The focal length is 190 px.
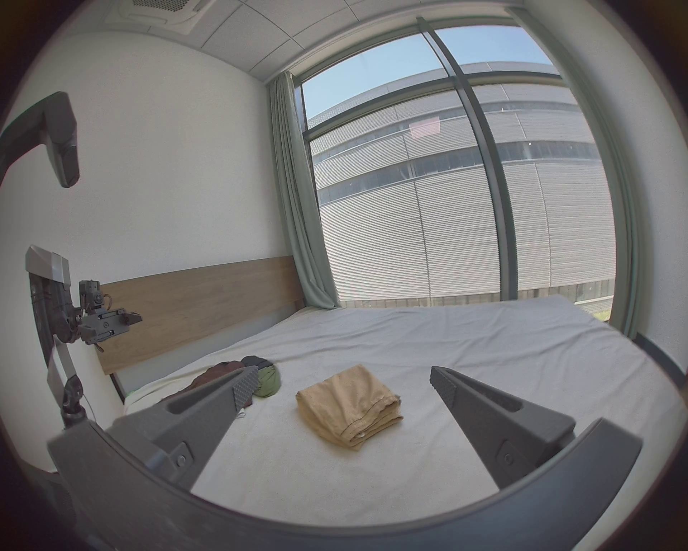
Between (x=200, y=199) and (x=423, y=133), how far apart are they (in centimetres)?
161.3

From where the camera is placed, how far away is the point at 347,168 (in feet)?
4.593

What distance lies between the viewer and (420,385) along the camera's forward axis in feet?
1.589

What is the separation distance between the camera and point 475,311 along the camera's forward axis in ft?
2.979

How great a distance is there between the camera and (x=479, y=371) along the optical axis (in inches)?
18.18

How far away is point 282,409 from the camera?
18.56 inches

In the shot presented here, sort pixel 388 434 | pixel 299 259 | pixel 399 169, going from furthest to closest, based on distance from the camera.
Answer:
pixel 299 259 > pixel 399 169 > pixel 388 434

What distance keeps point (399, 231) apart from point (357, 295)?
596 mm

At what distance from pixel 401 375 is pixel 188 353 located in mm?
1059

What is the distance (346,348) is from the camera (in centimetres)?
80.9

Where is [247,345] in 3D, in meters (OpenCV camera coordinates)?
(-0.527, 0.384, 0.927)

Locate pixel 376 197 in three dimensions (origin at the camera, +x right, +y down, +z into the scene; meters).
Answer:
(0.255, -0.592, 1.328)

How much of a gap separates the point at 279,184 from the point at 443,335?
1.708 meters

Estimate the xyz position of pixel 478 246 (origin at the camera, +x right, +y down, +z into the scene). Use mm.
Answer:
(909, -199, 1067)

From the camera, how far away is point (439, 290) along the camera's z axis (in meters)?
1.224

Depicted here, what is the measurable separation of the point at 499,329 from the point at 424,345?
36.3 centimetres

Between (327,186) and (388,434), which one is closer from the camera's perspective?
(388,434)

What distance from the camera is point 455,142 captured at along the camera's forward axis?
1.005 meters

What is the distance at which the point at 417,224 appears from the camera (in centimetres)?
122.7

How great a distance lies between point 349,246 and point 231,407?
1.432m

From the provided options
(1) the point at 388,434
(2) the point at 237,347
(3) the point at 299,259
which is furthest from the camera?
(3) the point at 299,259

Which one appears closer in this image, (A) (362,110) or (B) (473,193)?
(B) (473,193)

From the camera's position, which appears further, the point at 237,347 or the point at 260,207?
the point at 260,207
